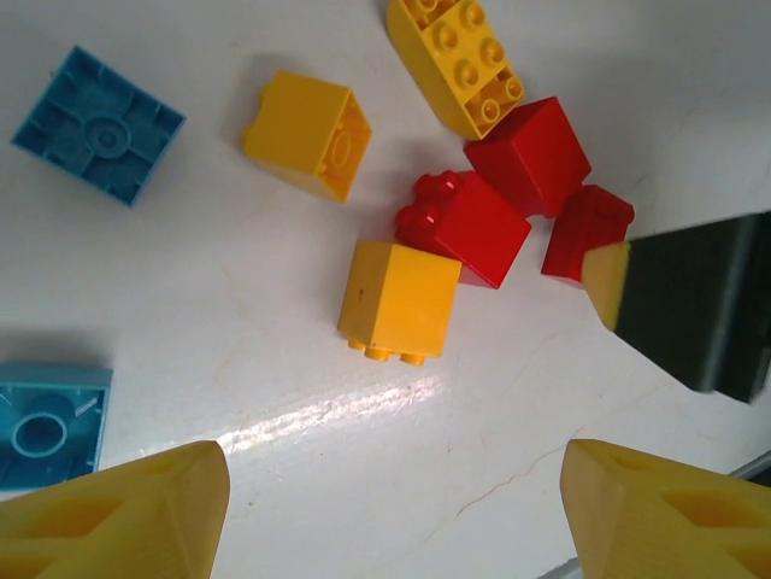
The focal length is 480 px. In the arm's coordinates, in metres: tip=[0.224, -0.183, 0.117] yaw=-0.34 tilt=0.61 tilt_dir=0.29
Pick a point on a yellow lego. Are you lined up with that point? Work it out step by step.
Yellow lego: pixel (309, 133)
Where the gripper would land if lowered straight down: (263, 356)
Offset right in the image ≈ 0.010 m
Offset up in the image ≈ 0.079 m
Image right, in the arm's axes = (cos(yaw), sin(yaw)) = (cos(-0.34), sin(-0.34)) = (0.943, -0.333)
Image up, in the arm's axes = (-sin(yaw), cos(yaw)) = (0.333, 0.943)
Move = offset right × image right + offset up × image up = 0.010 × (0.943, -0.333) + 0.079 × (0.333, 0.943) = (0.036, 0.071) m
New position = tip + move = (0.224, -0.183) + (0.036, 0.071) = (0.260, -0.112) m
Distance to move = √(0.036² + 0.071²) = 0.080 m
Lined up (within 0.02 m)? 0.080 ≥ 0.02, so no
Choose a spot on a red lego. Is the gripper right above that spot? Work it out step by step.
Red lego: pixel (534, 162)
Where the gripper would land if lowered straight down: (263, 356)
Offset right in the image ≈ 0.105 m
Offset up in the image ≈ 0.075 m
Image right, in the arm's axes = (cos(yaw), sin(yaw)) = (cos(-0.34), sin(-0.34)) = (0.943, -0.333)
Image up, in the arm's axes = (-sin(yaw), cos(yaw)) = (0.333, 0.943)
Move = offset right × image right + offset up × image up = 0.105 × (0.943, -0.333) + 0.075 × (0.333, 0.943) = (0.124, 0.036) m
New position = tip + move = (0.224, -0.183) + (0.124, 0.036) = (0.348, -0.147) m
Distance to move = √(0.124² + 0.036²) = 0.129 m
Lined up (within 0.02 m)? 0.129 ≥ 0.02, so no
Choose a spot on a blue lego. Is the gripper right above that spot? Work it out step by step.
Blue lego: pixel (94, 126)
Where the gripper would land if lowered straight down: (263, 356)
Offset right in the image ≈ -0.051 m
Offset up in the image ≈ 0.078 m
Image right, in the arm's axes = (cos(yaw), sin(yaw)) = (cos(-0.34), sin(-0.34)) = (0.943, -0.333)
Image up, in the arm's axes = (-sin(yaw), cos(yaw)) = (0.333, 0.943)
Move = offset right × image right + offset up × image up = -0.051 × (0.943, -0.333) + 0.078 × (0.333, 0.943) = (-0.022, 0.091) m
New position = tip + move = (0.224, -0.183) + (-0.022, 0.091) = (0.202, -0.092) m
Distance to move = √((-0.022)² + 0.091²) = 0.094 m
Lined up (within 0.02 m)? 0.094 ≥ 0.02, so no
